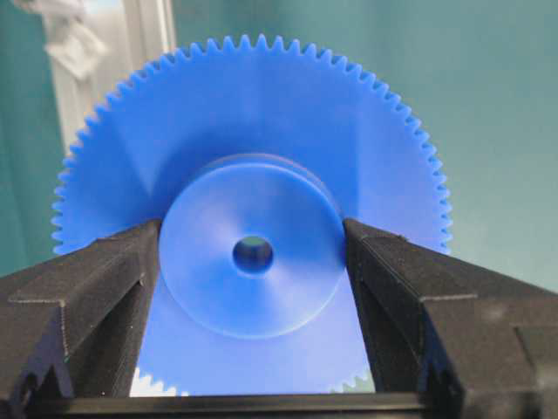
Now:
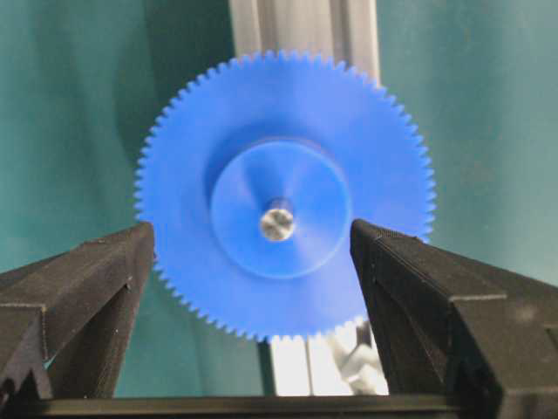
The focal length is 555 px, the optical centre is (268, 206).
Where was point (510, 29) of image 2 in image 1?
out of view
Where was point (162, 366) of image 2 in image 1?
out of view
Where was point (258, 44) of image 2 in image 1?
out of view
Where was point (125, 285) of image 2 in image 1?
on the gripper
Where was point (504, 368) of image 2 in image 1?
on the gripper
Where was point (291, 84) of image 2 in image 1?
out of view
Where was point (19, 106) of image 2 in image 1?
out of view
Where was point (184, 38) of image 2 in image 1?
out of view
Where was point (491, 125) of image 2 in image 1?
out of view
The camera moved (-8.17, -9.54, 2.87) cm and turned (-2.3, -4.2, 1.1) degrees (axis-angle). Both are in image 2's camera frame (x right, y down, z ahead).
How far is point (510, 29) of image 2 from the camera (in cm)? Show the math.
Match in image 1: out of view, so can't triangulate
Depth ≈ 25.4 cm
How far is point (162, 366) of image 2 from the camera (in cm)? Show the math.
Match in image 1: out of view, so can't triangulate
Depth ≈ 30.9 cm
